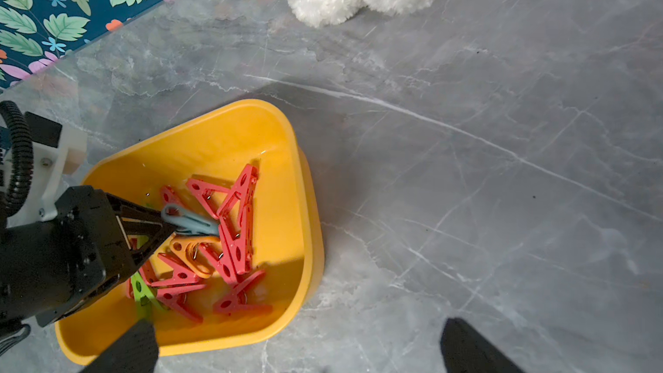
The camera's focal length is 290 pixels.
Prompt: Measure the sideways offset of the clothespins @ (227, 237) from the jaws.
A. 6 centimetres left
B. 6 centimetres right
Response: A

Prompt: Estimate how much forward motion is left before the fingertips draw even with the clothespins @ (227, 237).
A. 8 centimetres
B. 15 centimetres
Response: B

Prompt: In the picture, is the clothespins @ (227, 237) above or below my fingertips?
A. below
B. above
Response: B

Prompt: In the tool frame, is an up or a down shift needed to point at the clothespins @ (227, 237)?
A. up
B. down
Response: B

